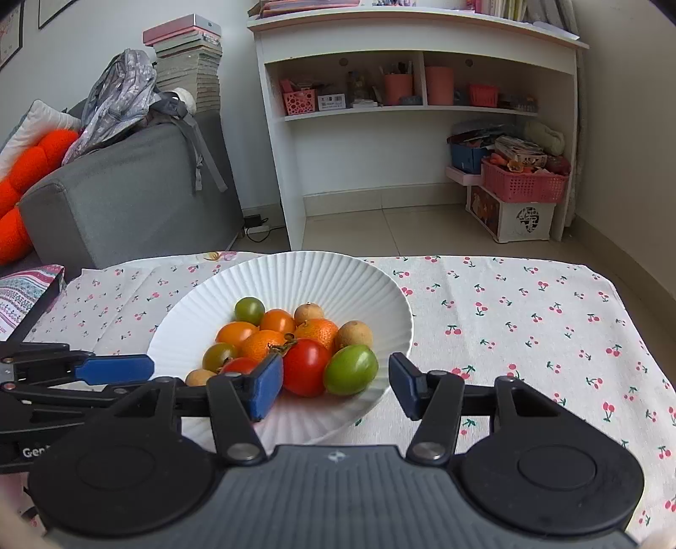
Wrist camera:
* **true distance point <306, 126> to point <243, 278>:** 40 inches
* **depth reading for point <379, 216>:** 49 inches
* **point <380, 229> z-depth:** 45 inches
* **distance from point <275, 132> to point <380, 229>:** 22 inches
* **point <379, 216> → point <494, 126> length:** 24 inches
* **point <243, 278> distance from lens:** 12 inches
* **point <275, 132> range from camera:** 30 inches
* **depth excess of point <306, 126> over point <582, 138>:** 15 inches
